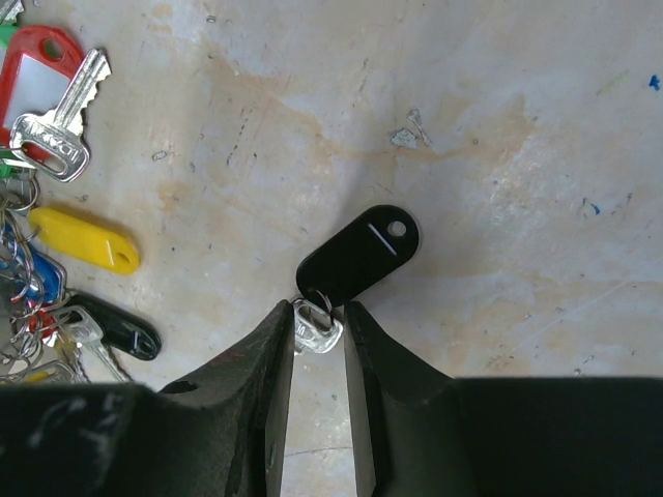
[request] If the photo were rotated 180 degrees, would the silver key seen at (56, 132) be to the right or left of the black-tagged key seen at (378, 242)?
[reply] Right.
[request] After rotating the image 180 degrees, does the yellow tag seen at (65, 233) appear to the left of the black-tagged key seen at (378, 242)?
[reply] No.
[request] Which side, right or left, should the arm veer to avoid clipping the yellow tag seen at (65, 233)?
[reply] Right.
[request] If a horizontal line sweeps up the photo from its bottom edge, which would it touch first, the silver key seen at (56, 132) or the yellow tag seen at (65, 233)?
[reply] The yellow tag.
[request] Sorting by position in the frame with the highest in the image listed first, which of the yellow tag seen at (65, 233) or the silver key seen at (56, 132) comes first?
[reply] The silver key.
